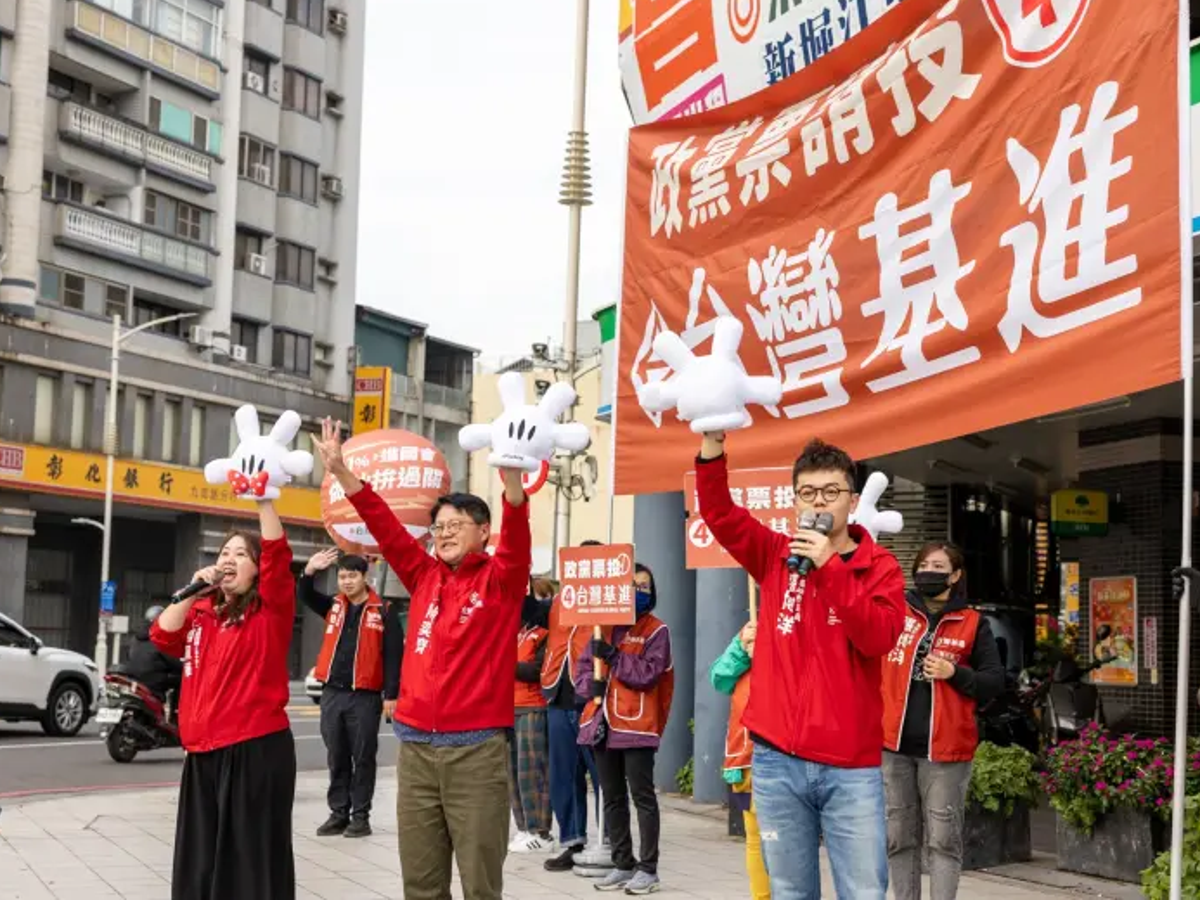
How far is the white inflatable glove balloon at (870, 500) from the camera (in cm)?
668.8
